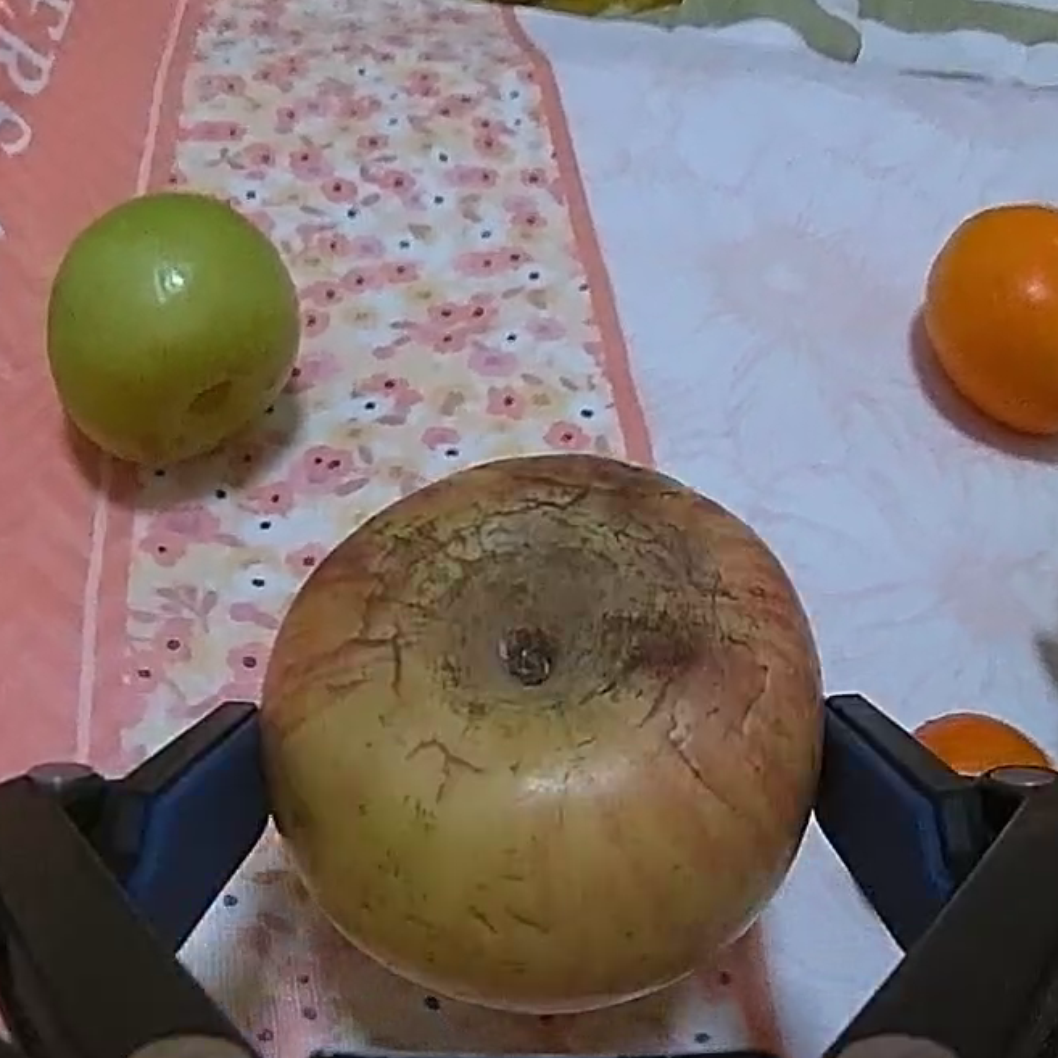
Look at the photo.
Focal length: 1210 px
<question>depth of the brown apple @ (x=540, y=728)
No need to be exact.</question>
<answer>Roughly 124 mm.</answer>
<question>What would you say the width of the brown apple @ (x=540, y=728) is? No need to be exact.</question>
<answer>Roughly 64 mm.</answer>
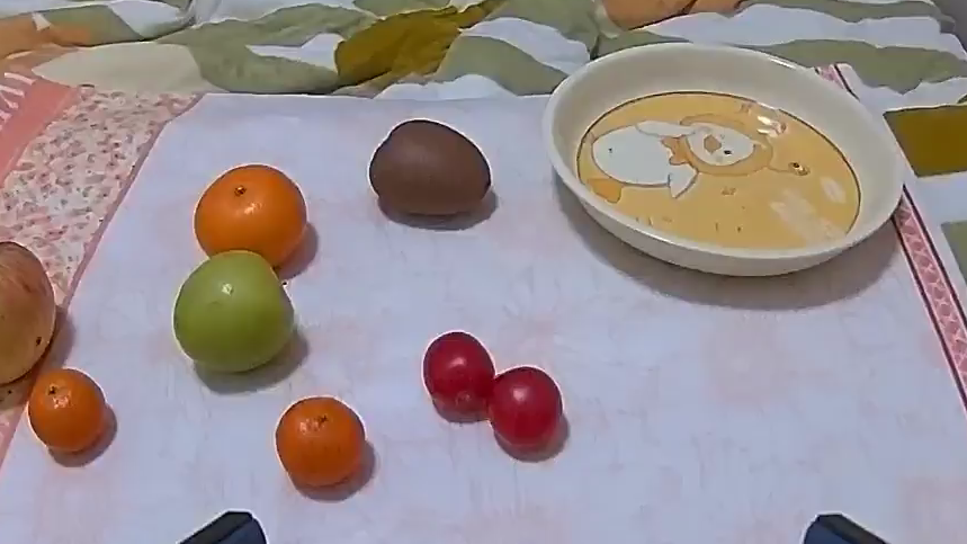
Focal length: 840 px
<question>depth of the kiwi @ (x=429, y=171)
No need to be exact.</question>
<answer>Roughly 431 mm.</answer>
<question>What would you say the width of the kiwi @ (x=429, y=171) is? No need to be exact.</question>
<answer>Roughly 65 mm.</answer>
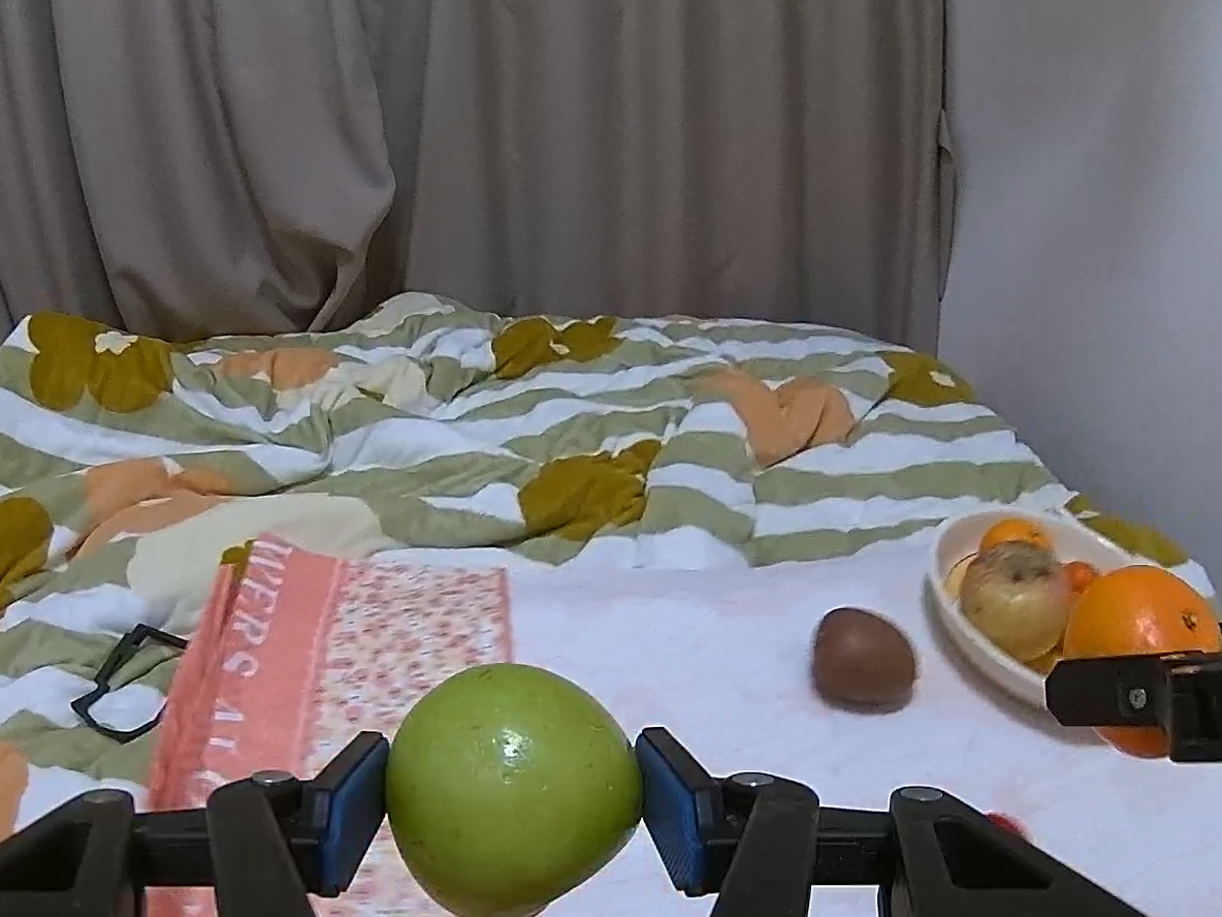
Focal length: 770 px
<question>depth of the pink floral towel @ (x=348, y=660)
No need to be exact.</question>
<answer>Roughly 440 mm.</answer>
<question>What would you say the width of the green apple @ (x=513, y=789) is? No need to be exact.</question>
<answer>Roughly 46 mm.</answer>
